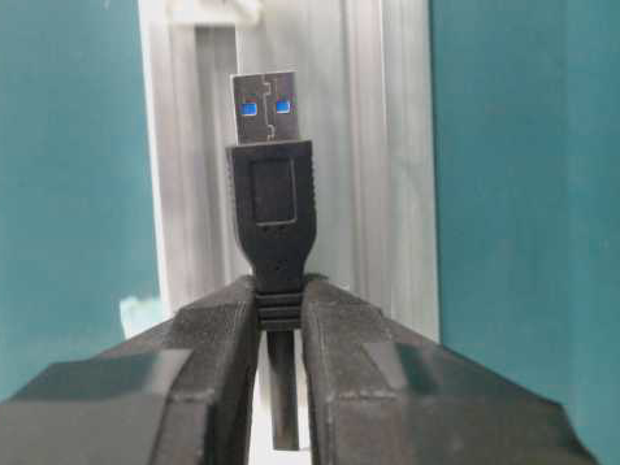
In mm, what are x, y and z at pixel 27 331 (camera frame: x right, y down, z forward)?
(-67, 24, 200)

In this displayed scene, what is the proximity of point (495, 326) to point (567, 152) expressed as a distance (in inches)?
1.89

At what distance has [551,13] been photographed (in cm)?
21.5

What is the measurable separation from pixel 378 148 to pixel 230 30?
0.139ft

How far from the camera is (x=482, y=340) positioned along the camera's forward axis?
0.22 meters

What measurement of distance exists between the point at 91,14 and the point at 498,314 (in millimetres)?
124

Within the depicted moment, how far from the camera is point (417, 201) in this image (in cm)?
20.1

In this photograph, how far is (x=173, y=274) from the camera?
0.19m

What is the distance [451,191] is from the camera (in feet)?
0.70

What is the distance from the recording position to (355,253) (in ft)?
0.64

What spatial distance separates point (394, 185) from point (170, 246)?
54 mm

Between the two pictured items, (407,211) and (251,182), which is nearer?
(251,182)

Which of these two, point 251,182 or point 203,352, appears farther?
point 251,182

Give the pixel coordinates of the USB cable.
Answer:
(271, 207)

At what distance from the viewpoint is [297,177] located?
152mm

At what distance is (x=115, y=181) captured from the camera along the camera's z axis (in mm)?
202

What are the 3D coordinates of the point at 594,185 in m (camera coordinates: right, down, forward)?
(0.073, -0.012, 0.219)
